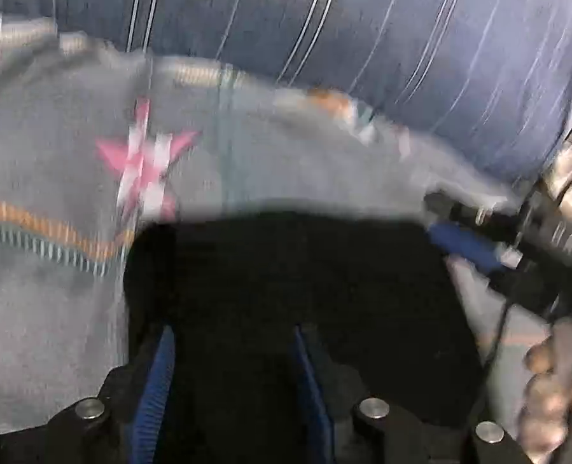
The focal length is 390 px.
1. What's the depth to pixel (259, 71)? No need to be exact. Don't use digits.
Thirty-six centimetres
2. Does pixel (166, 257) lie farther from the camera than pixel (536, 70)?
No
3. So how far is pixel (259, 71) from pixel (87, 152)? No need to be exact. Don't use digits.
Twenty-two centimetres
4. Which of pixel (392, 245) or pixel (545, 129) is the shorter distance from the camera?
Pixel (392, 245)
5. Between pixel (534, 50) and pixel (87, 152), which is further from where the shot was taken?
Pixel (534, 50)
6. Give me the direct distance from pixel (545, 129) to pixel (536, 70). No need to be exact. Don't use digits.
Sixteen centimetres
